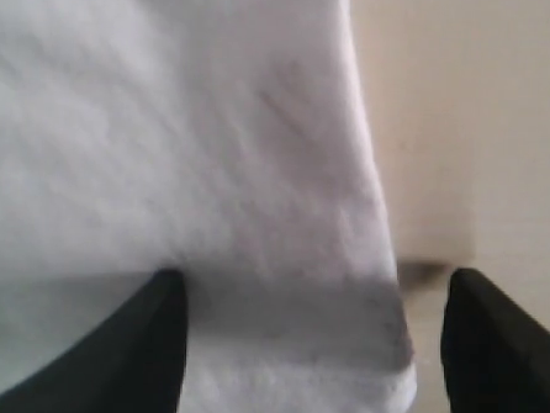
Let me know the depth of the point at (514, 84). Roughly is fine.
0.10 m
Relative to the camera, is the point at (141, 112) farther off than the point at (412, 324)? Return a boolean.
false
Where along the depth axis is the point at (373, 223), counting from the camera? Roughly is fine.
0.12 m
How far are the point at (514, 84) and the point at (412, 324) from each other? Roughly is fine.
0.06 m
Let me know the depth of the point at (143, 126). Roughly is fine.
0.11 m
Distance of the point at (4, 125) from the lens? Roughly is fine.
0.11 m
How far away from the viewer does the point at (541, 180) sit? Roughly is fine.
0.12 m
